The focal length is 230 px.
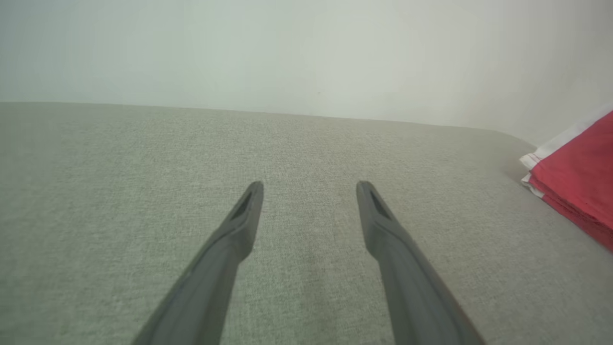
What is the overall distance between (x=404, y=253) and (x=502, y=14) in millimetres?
765

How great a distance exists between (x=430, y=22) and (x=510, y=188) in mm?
421

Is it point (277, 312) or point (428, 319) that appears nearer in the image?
point (428, 319)

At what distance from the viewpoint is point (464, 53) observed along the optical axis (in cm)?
56.4

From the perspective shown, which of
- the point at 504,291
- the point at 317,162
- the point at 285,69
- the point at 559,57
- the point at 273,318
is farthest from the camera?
the point at 559,57

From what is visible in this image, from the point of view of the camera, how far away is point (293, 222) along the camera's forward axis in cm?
17.3

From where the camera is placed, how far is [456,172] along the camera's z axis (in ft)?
0.954

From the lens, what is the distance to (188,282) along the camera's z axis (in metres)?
0.062

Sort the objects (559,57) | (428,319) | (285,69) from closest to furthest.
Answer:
(428,319) → (285,69) → (559,57)

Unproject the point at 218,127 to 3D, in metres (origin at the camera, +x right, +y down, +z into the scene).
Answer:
(-0.107, -0.066, 0.276)

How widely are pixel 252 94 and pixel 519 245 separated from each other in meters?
0.498

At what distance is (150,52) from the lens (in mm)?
407

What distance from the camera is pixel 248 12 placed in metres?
0.411

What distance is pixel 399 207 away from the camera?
212mm

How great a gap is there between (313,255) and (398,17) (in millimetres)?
545

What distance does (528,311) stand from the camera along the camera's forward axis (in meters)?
0.157

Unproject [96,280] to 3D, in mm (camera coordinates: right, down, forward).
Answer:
(-112, 52, 116)

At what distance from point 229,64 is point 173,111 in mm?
212

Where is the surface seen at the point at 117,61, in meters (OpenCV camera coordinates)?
(-0.345, -0.220, 0.401)

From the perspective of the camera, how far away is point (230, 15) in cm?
40.6

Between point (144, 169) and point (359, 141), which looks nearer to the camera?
point (144, 169)

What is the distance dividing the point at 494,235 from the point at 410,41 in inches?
19.03

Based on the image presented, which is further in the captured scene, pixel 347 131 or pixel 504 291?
pixel 347 131
